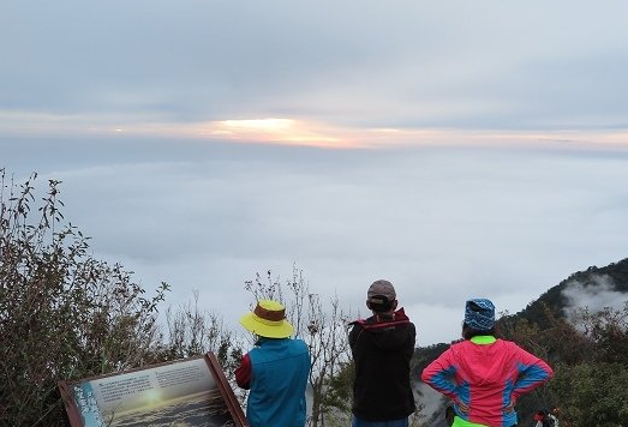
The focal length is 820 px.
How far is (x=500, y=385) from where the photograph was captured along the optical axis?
18.7ft

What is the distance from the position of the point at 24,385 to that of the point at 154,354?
2.04 meters

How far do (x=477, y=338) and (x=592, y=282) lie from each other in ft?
24.3

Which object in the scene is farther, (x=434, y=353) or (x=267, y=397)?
(x=434, y=353)

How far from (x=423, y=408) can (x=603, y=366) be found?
210cm

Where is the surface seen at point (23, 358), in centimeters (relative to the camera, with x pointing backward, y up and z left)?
(-562, -98, 196)

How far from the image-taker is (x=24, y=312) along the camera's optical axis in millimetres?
5696

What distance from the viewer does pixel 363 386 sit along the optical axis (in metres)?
6.06

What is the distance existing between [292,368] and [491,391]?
1413mm

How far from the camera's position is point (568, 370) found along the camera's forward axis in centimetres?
921

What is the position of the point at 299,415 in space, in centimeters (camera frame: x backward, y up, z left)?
(-598, -147, 10)

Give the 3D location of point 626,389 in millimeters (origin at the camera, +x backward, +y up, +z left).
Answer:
(-8506, -1854, -3290)

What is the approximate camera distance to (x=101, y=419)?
18.3 ft

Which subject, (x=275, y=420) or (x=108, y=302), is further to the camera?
(x=108, y=302)

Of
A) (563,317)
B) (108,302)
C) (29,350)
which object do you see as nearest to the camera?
(29,350)

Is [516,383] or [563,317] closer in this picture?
[516,383]

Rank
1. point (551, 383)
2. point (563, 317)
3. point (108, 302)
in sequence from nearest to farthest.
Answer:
point (108, 302)
point (551, 383)
point (563, 317)

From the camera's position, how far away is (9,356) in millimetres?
5527

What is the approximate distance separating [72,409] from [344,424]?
4700 mm

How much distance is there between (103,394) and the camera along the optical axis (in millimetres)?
5717

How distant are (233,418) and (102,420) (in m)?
0.90

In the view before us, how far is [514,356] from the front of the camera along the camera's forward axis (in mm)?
5724

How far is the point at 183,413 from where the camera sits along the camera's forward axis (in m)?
5.79
